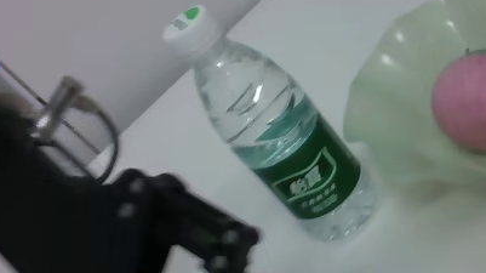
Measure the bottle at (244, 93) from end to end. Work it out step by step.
Physical size ≈ 18.0 cm
Endpoints: (177, 16), (360, 226)
Apparent size = √((360 − 177)² + (226 − 16)²) = 279 px
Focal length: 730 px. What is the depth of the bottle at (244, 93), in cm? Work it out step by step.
Depth = focal length × physical size ÷ apparent size = 730 × 18.0 ÷ 279 = 47.1 cm
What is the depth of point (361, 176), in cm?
49.3
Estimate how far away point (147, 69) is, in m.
0.889
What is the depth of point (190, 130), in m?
0.752
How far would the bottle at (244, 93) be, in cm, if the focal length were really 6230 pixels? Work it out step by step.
Depth = focal length × physical size ÷ apparent size = 6230 × 18.0 ÷ 279 = 401.9 cm
